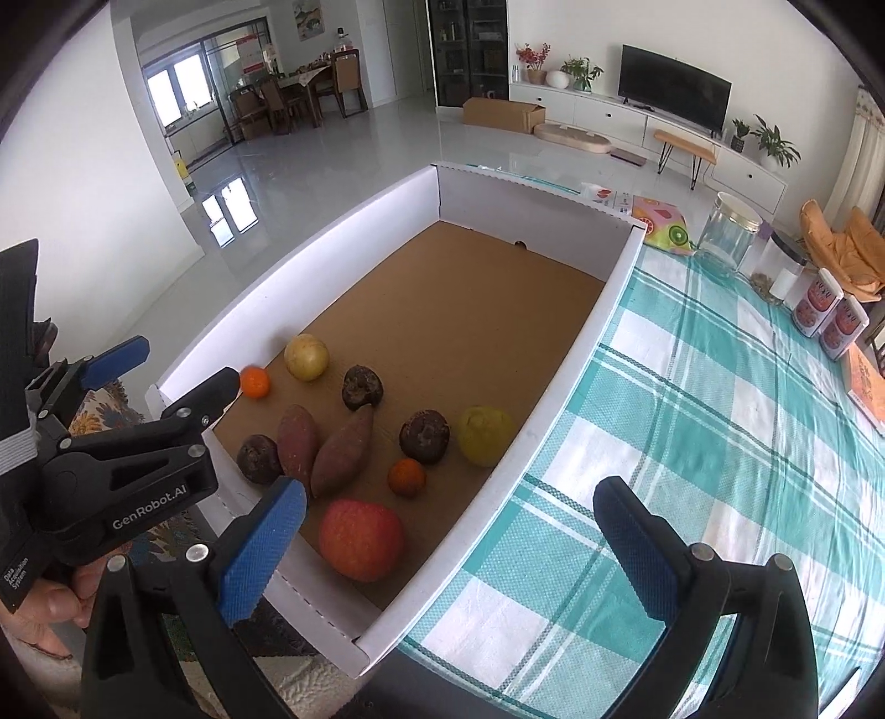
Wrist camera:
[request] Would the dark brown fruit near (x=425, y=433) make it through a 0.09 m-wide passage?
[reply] yes
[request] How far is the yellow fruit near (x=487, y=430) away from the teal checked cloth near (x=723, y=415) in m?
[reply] It's about 0.286 m.
